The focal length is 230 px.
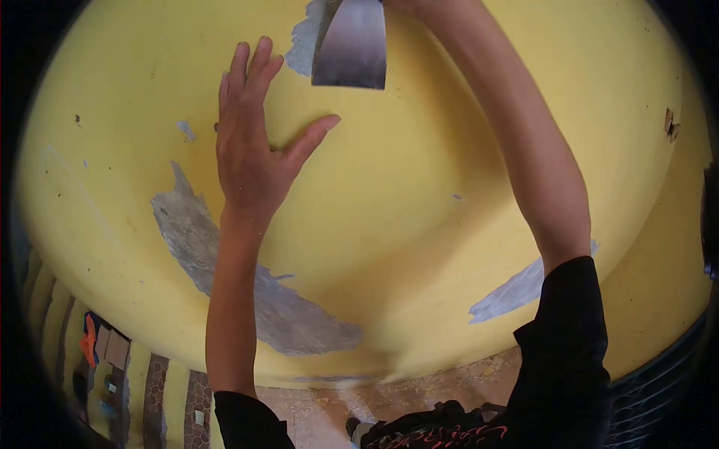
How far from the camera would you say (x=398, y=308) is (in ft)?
1.43

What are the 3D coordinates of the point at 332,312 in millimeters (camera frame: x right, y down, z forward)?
(-70, 183, 430)

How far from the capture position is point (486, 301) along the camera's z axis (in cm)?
51.0

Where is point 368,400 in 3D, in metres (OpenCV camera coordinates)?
(0.001, 1.152, 1.135)

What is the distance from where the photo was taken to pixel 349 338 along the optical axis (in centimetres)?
54.5

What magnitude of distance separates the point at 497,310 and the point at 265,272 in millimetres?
626

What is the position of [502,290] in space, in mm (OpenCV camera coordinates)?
(336, 175, 483)

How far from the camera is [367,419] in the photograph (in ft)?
3.41

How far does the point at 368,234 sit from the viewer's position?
0.29m

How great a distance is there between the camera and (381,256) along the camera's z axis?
315 mm

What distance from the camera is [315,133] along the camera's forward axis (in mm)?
175

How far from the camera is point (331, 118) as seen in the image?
17.4cm

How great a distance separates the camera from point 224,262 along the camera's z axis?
19.8 centimetres
